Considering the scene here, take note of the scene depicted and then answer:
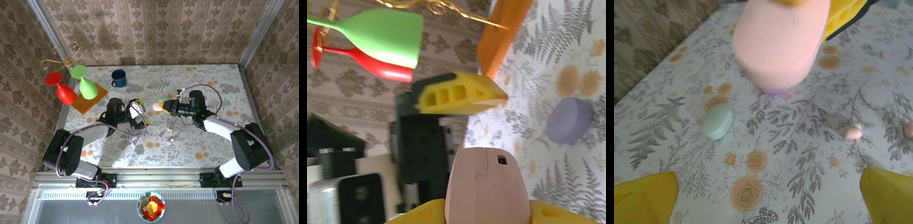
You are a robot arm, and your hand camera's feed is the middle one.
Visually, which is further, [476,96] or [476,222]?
[476,96]

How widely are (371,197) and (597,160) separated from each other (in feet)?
0.705

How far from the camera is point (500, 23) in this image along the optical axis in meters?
0.519

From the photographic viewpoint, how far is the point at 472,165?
9.3cm

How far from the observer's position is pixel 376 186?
17.8 centimetres

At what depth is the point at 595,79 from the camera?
0.276m

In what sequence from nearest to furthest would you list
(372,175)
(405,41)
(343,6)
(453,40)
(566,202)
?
(372,175) → (566,202) → (405,41) → (343,6) → (453,40)

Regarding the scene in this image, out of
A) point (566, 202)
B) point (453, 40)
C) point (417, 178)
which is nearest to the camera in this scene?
point (417, 178)

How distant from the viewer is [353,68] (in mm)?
673

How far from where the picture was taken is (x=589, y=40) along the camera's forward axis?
0.963 feet

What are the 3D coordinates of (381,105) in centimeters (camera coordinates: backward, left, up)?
(-70.2, 19.0, 1.7)

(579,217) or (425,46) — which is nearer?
(579,217)

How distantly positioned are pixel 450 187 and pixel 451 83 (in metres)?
0.113

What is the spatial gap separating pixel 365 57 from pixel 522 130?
312mm

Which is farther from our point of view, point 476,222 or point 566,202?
point 566,202

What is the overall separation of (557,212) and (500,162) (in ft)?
0.091

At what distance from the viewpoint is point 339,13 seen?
646 millimetres

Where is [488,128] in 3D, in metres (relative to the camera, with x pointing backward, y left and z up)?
(-0.547, -0.067, -0.034)

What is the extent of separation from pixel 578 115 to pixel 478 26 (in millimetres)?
530

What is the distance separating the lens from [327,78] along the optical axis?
663mm

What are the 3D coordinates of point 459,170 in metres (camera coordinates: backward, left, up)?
(-0.090, -0.001, -0.020)

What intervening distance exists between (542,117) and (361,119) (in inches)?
19.23

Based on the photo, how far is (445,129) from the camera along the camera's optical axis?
0.790 feet
